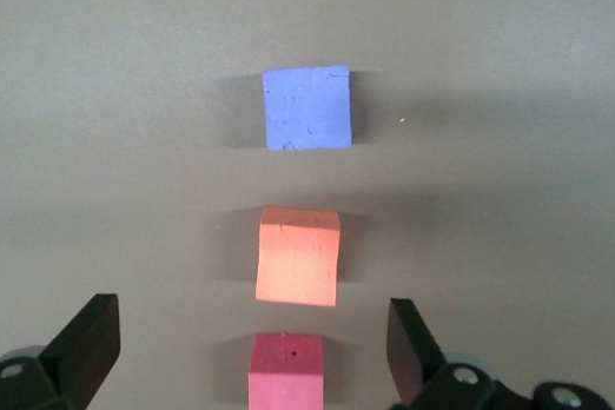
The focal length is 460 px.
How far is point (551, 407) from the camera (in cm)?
9.3
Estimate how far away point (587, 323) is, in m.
0.402
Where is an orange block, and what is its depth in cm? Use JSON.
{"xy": [299, 256], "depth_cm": 34.8}
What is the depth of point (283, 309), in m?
0.413
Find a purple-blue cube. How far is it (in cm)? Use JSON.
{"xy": [305, 107], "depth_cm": 32.8}
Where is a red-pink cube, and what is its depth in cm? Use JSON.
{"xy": [285, 382], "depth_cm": 36.1}
